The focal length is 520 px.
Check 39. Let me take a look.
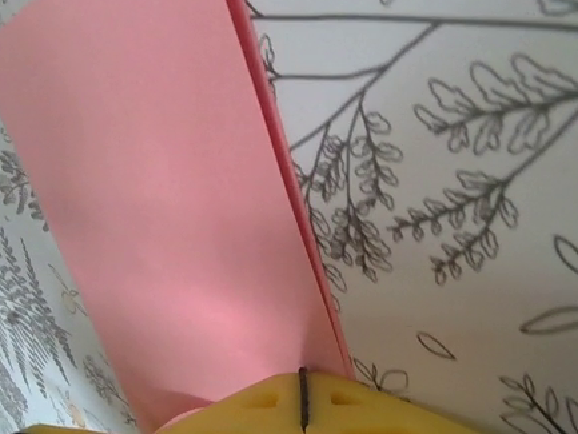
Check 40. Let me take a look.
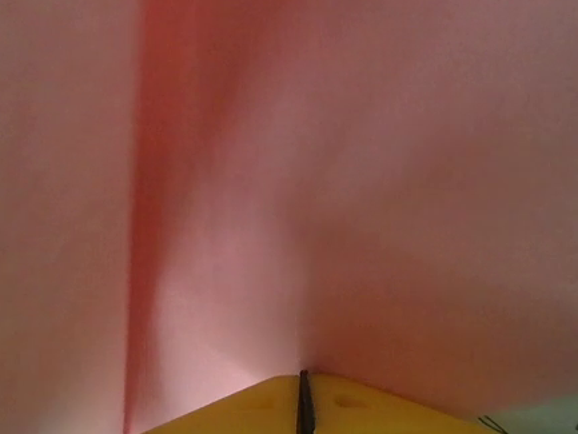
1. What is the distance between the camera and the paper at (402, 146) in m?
~0.065 meters
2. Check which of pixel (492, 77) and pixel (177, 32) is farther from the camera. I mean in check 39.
Pixel (177, 32)
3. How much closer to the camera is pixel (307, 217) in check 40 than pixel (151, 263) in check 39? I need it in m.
0.041 meters
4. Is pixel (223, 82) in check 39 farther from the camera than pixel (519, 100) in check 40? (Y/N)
Y
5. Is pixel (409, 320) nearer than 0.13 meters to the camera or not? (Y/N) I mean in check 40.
Y
